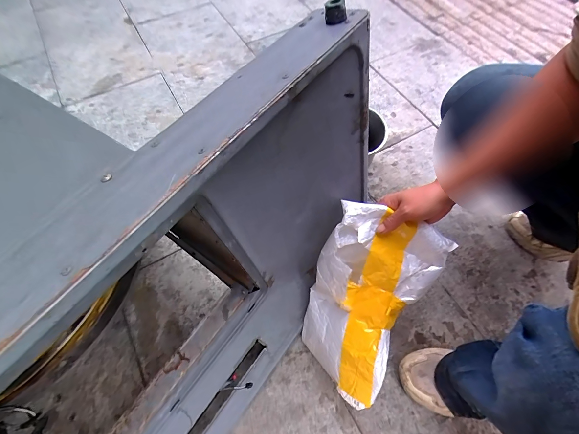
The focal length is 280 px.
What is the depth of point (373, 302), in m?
0.404
